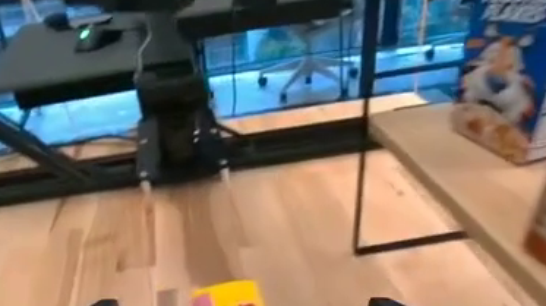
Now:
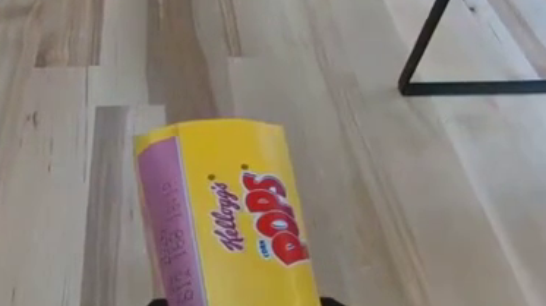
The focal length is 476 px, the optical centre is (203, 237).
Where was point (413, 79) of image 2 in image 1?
[360, 245]
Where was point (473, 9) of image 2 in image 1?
[401, 193]
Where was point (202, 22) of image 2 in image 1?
[219, 229]
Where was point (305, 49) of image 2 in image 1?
[288, 236]
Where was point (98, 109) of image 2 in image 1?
[159, 292]
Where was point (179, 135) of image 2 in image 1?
[210, 292]
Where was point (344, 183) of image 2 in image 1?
out of view
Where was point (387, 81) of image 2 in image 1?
[344, 248]
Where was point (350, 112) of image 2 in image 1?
[322, 271]
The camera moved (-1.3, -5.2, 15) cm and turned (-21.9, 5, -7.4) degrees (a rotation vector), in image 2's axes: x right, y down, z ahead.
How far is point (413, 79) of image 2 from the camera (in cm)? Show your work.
Same point in image 1: (360, 245)
Lens distortion: small
With the camera's turn undone = (360, 245) rotated by (21.9, -5, 7.4) degrees = (333, 77)
Parallax in x = 333 - 413 = -80 px
Pixels from centre = 333 - 203 = 130 px
Depth = (focal length × move right - pixels from centre × move ahead) / parallax = (476 × (-1.3) - 130 × 15) / (-80) = (-618.8 - 1950) / (-80) = -2568.8 / (-80) = 32.1 cm
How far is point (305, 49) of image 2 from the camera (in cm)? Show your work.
Same point in image 1: (288, 236)
Lens distortion: small
With the camera's turn undone = (288, 236) rotated by (21.9, -5, 7.4) degrees = (262, 56)
Parallax in x = 262 - 305 = -43 px
Pixels from centre = 262 - 203 = 59 px
Depth = (focal length × move right - pixels from centre × move ahead) / parallax = (476 × (-1.3) - 59 × 15) / (-43) = (-618.8 - 885) / (-43) = -1503.8 / (-43) = 35.0 cm
